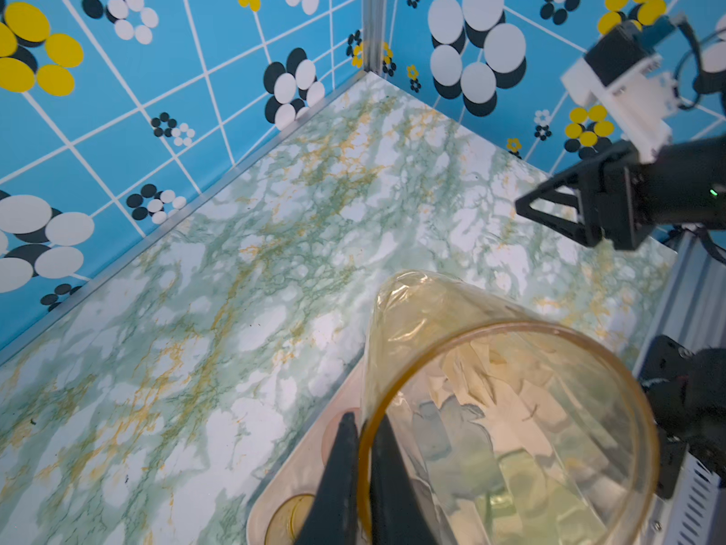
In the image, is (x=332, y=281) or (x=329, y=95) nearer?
(x=332, y=281)

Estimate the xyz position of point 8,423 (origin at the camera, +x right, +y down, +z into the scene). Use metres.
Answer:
(-0.470, 0.185, 0.421)

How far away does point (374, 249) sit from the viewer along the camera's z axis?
525 millimetres

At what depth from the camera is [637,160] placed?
0.217 m

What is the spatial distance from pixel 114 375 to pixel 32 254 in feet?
0.652

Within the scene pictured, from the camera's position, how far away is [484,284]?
0.502 meters

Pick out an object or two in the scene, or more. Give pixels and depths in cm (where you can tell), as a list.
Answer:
- tilted tall amber tumbler [497,377]
- tray [292,476]: 39.9 cm

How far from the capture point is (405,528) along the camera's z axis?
0.194ft

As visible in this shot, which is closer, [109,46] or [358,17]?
[109,46]

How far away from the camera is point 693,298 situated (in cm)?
49.7

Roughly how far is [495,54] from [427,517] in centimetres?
68.4

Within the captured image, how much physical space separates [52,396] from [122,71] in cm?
42.4

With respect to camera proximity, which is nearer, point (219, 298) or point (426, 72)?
point (219, 298)

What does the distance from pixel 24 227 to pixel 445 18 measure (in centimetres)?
75.6

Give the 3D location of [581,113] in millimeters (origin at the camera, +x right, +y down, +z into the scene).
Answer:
(395, -268, 535)

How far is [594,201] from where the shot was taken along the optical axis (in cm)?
23.7

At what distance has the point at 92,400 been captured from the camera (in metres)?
0.432

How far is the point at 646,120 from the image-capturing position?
0.713 feet
